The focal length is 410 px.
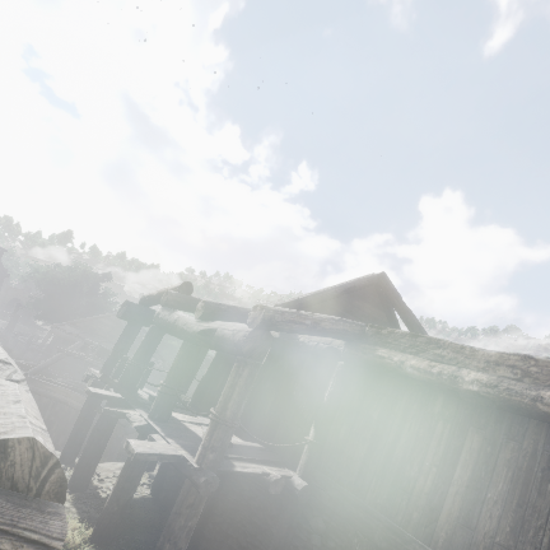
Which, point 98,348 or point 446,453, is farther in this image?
point 98,348

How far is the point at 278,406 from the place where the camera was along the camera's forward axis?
337 inches

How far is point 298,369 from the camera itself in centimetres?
863

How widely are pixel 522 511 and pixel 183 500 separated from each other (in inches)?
181

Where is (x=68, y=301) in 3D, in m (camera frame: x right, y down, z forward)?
(-27.21, 3.90, 54.63)

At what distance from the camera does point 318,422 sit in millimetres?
7399

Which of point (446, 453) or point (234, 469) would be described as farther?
point (234, 469)

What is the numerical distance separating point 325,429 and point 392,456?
1.48 m

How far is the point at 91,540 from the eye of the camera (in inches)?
291

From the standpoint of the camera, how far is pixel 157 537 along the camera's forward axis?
828 cm

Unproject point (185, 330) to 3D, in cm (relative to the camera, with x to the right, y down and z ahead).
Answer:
(-183, 120, 838)

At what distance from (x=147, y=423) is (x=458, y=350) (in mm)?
5774

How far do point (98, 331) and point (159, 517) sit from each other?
38802mm

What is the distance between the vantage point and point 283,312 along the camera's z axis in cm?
669

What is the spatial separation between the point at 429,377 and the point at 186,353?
466cm

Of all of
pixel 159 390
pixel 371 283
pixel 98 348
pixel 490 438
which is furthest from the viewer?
pixel 98 348

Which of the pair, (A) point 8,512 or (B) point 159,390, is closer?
(A) point 8,512

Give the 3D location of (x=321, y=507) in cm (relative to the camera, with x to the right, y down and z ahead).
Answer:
(81, 405, 663)

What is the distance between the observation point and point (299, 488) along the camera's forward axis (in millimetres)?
6718

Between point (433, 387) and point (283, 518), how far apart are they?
366 centimetres

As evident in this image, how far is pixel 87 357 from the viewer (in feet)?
89.0

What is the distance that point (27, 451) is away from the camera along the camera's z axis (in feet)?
6.26

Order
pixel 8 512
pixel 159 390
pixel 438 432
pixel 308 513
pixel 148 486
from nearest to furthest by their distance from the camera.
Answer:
1. pixel 8 512
2. pixel 438 432
3. pixel 308 513
4. pixel 159 390
5. pixel 148 486
